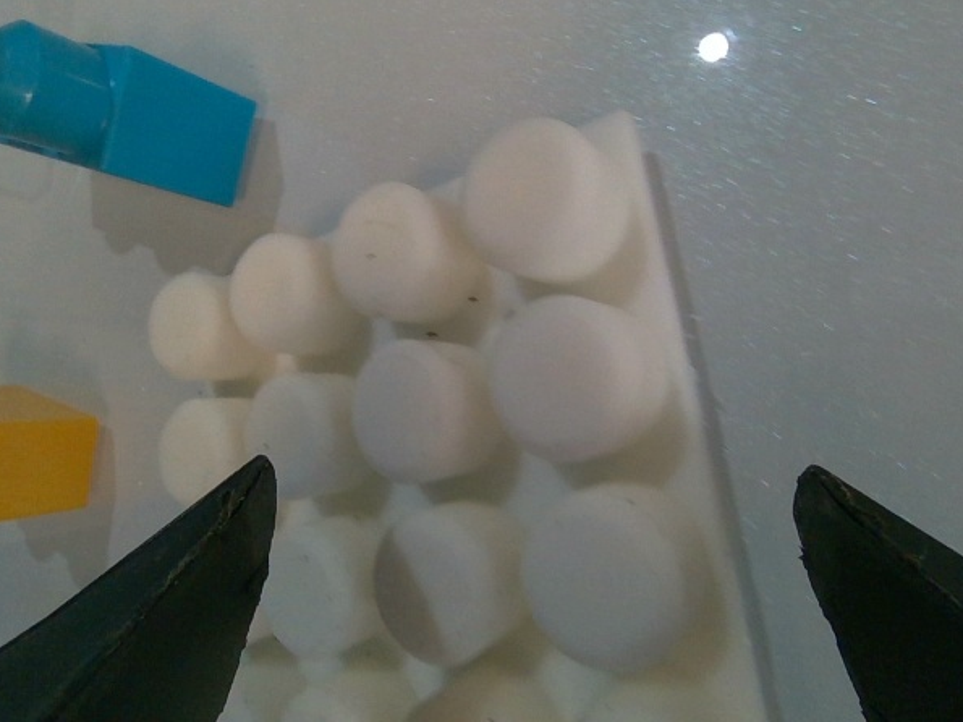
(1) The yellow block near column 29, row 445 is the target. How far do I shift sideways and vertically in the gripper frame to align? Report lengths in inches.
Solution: 6.1 inches to the left and 2.5 inches down
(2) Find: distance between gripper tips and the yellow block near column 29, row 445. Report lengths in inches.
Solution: approx. 7.4 inches
